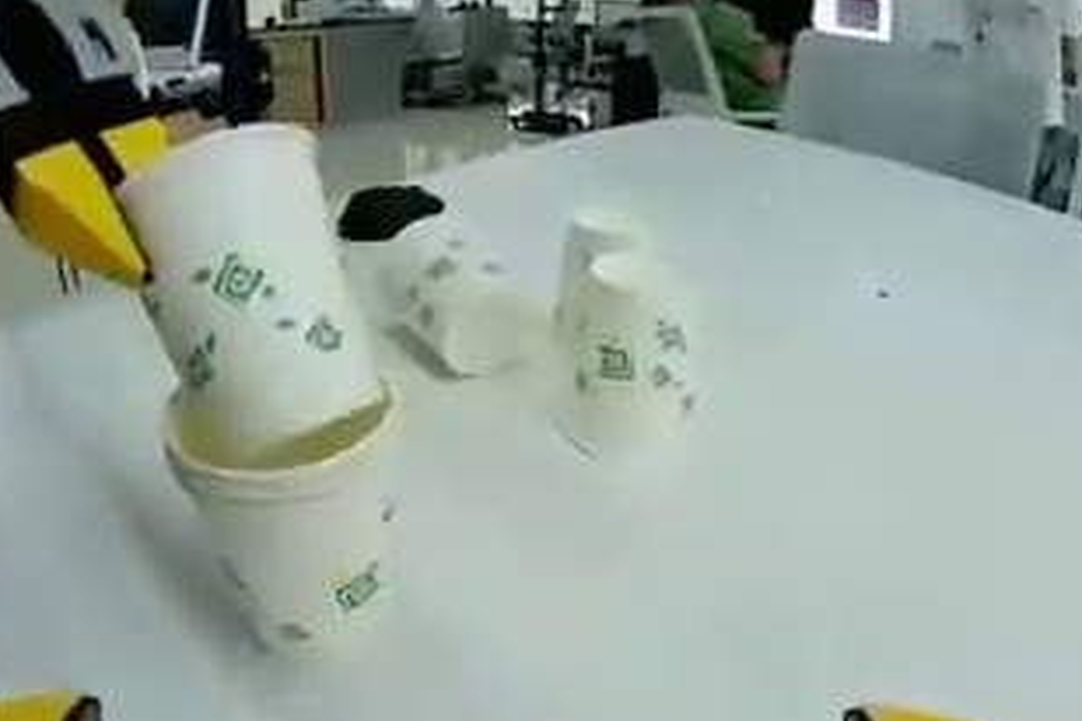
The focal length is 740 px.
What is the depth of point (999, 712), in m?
0.20
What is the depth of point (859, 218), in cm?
70.1
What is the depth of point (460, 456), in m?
0.35
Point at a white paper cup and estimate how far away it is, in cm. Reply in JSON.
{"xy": [246, 295], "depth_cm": 18.7}
